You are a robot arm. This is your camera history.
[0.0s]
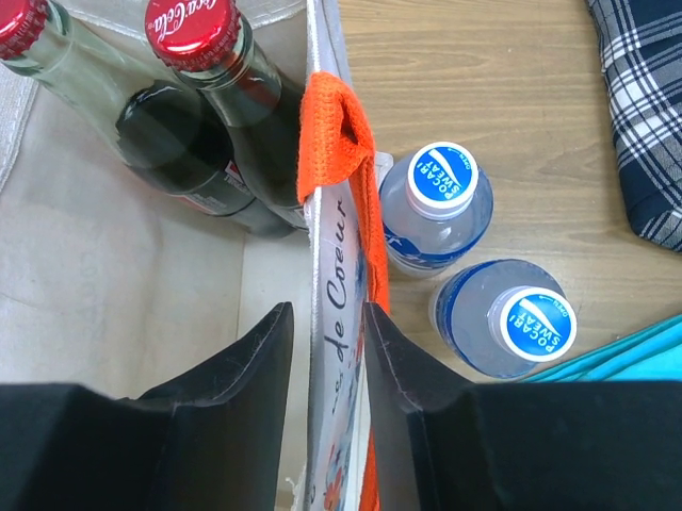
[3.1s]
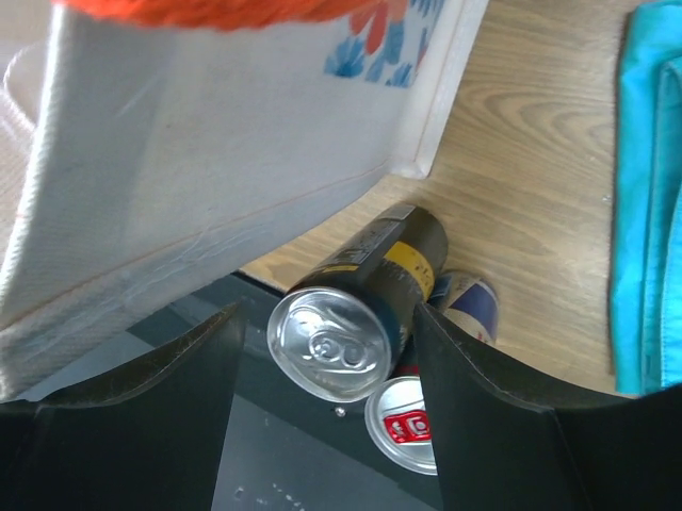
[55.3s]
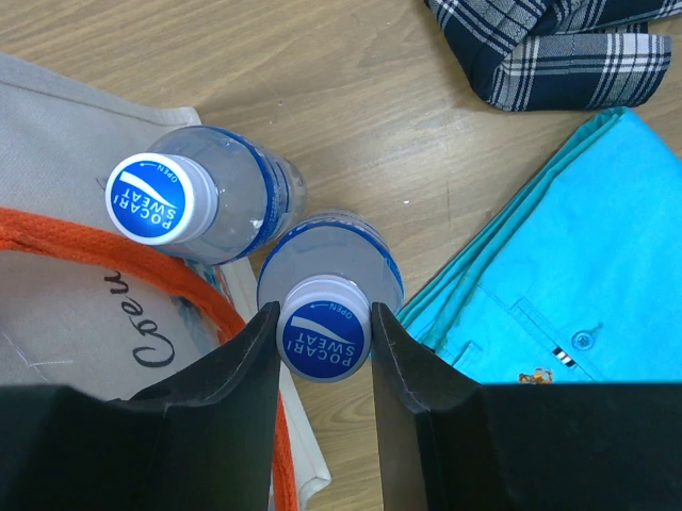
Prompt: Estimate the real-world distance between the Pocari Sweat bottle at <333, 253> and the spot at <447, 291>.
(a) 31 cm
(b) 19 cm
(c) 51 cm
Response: (b)

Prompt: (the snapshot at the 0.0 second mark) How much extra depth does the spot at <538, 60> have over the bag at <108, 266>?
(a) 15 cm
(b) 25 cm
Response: (a)

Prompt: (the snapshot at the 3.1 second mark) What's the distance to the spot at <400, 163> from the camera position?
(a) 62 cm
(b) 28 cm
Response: (b)

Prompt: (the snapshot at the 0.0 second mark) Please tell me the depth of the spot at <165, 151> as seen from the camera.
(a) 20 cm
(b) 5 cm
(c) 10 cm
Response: (a)

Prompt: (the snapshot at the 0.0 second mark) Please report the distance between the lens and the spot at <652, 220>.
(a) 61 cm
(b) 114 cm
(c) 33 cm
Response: (c)

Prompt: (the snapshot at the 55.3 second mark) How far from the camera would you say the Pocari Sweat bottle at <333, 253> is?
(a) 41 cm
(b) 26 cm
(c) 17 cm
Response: (c)

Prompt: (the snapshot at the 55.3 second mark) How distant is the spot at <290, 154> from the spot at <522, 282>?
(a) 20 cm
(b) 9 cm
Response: (a)

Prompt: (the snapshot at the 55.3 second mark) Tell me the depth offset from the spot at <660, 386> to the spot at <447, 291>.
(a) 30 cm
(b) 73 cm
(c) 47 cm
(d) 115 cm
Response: (a)

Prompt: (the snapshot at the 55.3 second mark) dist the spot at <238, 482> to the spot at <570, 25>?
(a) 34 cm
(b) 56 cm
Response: (a)

